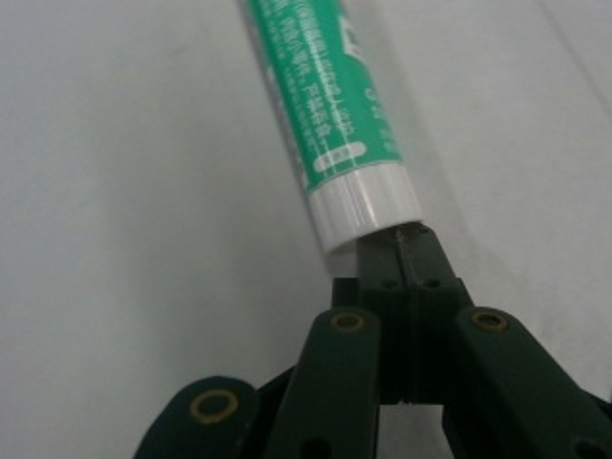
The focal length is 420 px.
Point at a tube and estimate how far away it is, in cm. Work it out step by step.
Location: (333, 107)
Opposite edges: (281, 128), (376, 95)
Size in pixels = √((376 - 281)² + (128 - 95)²) = 101 px
Real size ≈ 2.7 cm
Depth = focal length × real size / size in pixels = 420 × 2.7 / 101 = 11.2 cm
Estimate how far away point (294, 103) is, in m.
0.111
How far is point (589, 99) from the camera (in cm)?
11.0
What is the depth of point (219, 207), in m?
0.121
